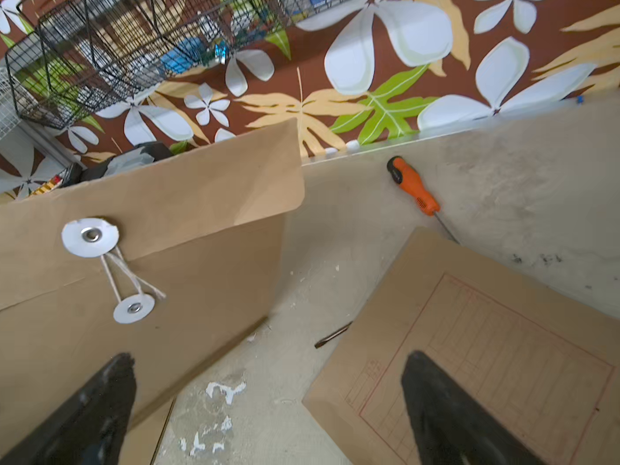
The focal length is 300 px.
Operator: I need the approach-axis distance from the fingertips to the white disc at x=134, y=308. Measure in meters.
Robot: Roughly 0.093 m.
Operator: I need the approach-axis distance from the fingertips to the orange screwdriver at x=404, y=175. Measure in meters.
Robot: Roughly 0.348 m.
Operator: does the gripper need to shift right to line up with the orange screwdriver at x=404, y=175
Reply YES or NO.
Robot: YES.
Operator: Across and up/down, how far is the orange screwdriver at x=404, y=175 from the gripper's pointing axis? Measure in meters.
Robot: Right: 0.202 m; down: 0.079 m.
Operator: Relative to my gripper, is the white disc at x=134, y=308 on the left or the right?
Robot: left
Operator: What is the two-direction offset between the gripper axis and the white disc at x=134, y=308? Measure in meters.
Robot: Left: 0.095 m; down: 0.070 m.
